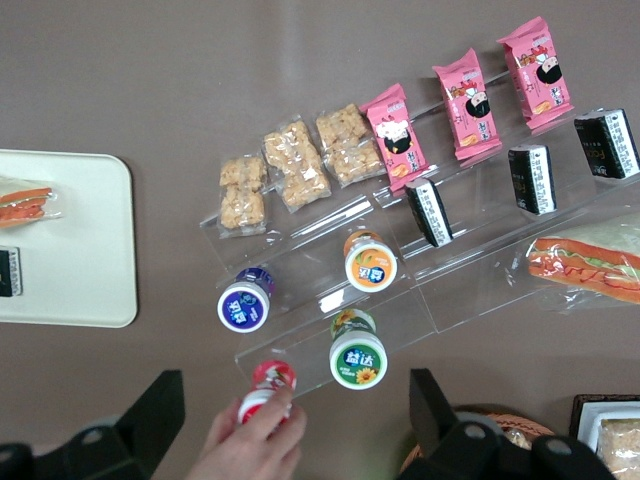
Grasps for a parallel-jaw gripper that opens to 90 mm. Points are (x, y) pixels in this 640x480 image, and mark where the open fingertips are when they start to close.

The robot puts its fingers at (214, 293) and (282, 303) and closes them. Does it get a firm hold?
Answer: Yes

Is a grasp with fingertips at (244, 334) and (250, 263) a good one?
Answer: Yes

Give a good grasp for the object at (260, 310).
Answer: [[219, 283], [277, 315]]

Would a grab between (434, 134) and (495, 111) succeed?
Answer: Yes

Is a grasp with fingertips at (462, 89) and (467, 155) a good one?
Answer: No

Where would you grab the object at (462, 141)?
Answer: [[431, 121], [493, 102]]

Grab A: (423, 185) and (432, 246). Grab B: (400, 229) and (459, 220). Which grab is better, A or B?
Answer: B

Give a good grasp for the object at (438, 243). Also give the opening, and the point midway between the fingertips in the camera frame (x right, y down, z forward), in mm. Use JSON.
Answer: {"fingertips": [[405, 219], [446, 202]], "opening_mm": 52, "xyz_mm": [120, -35, 455]}

